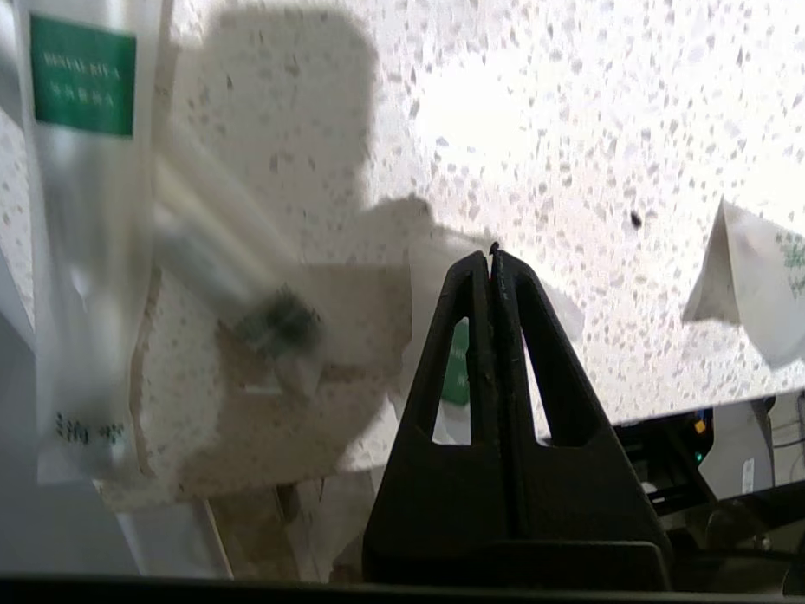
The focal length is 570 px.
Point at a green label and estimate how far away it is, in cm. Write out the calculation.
Pixel: (81, 56)
Endpoints: (79, 129), (83, 25)
Apparent size = √((83 − 79)² + (129 − 25)²) = 104 px
True size ≈ 2.8 cm
Distance from the camera = focal length × true size / apparent size = 570 × 2.8 / 104 = 15.3 cm
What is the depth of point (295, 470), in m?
0.230
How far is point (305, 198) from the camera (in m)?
0.196
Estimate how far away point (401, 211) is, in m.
0.201
